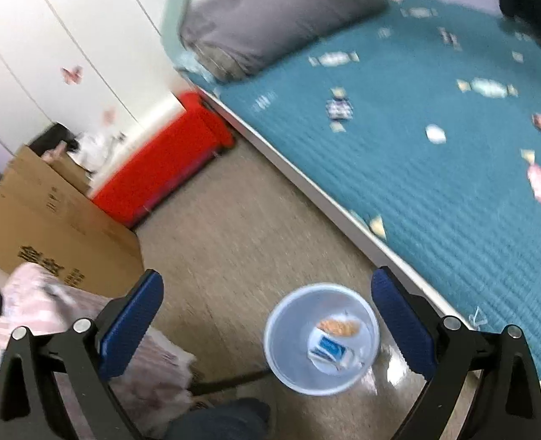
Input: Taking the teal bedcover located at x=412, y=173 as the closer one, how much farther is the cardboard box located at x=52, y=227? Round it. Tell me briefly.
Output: Approximately 13 inches.
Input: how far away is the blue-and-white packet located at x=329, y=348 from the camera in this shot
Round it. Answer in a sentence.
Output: The camera is 27 inches from the blue-and-white packet located at x=329, y=348.
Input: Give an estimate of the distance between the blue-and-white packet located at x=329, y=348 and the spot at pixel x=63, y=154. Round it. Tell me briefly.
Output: Roughly 56 inches in a straight line.
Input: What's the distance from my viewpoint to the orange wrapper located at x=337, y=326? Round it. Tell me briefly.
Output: 27 inches, roughly.
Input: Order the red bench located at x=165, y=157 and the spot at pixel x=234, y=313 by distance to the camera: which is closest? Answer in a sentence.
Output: The spot at pixel x=234, y=313 is closest.
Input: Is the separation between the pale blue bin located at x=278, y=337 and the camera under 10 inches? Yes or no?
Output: No.
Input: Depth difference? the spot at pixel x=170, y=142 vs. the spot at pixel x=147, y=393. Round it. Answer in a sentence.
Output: The gap is 34 inches.
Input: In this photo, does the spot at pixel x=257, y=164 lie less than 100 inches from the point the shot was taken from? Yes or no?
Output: Yes.
